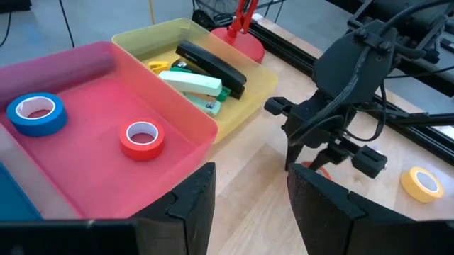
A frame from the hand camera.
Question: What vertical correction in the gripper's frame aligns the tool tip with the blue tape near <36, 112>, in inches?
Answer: Move 1.3 in down.

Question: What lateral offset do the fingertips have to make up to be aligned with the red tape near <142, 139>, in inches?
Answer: That's 5.6 in to the left.

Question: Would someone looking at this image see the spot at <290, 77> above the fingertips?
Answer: Yes.

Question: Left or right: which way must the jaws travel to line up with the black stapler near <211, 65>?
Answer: Left.

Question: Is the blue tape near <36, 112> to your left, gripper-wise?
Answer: Yes

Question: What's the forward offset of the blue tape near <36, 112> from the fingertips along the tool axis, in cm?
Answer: Close to 21.5 cm.

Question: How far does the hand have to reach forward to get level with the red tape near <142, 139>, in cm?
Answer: Estimated 22.3 cm.

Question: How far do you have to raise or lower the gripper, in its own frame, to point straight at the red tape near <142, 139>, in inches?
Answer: Move the gripper 3.0 in down.

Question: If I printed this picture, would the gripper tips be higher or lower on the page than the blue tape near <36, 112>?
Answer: The gripper tips are lower in the picture.

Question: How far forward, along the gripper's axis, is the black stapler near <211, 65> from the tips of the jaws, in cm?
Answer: 35.5 cm from the fingertips.

